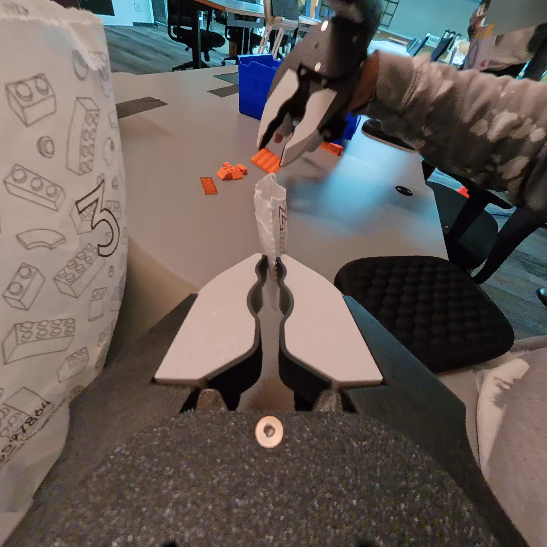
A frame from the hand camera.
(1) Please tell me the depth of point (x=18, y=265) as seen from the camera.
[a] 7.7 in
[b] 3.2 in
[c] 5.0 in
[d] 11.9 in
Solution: [b] 3.2 in
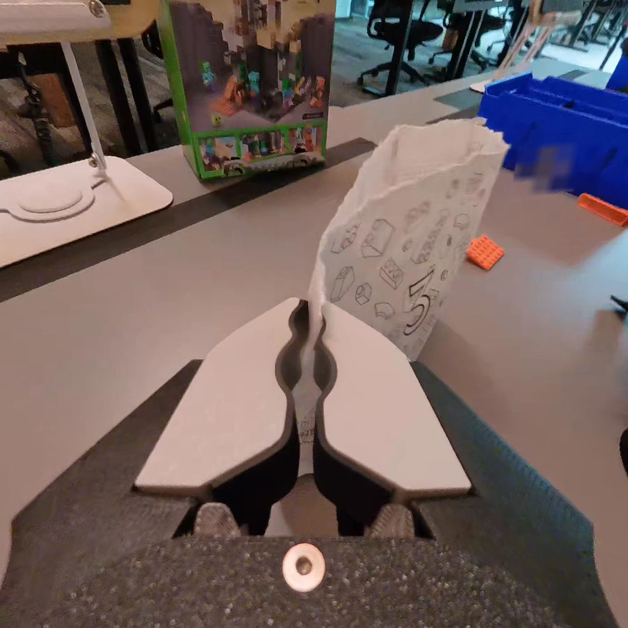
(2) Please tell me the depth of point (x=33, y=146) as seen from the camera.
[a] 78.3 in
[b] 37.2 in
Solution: [a] 78.3 in
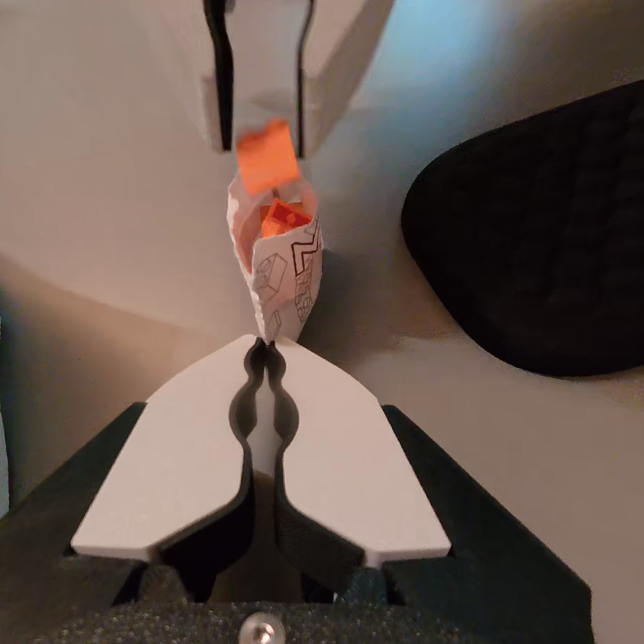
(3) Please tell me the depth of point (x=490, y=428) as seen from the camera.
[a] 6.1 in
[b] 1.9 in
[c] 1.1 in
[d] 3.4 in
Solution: [a] 6.1 in
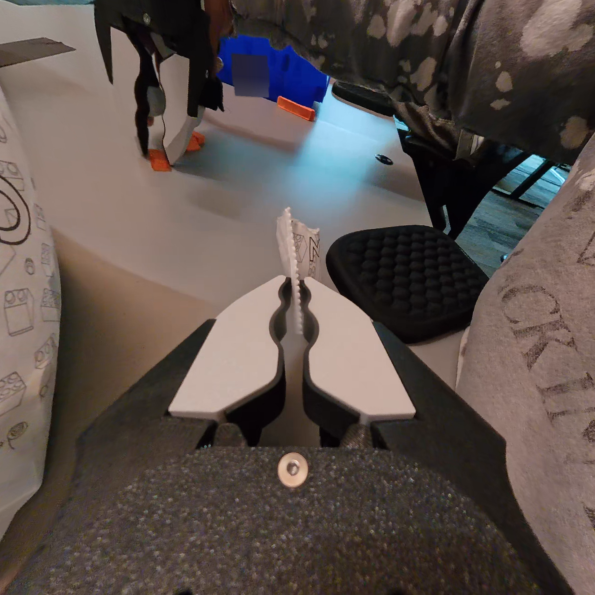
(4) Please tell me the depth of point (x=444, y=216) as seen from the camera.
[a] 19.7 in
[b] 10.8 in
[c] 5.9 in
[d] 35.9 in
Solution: [d] 35.9 in
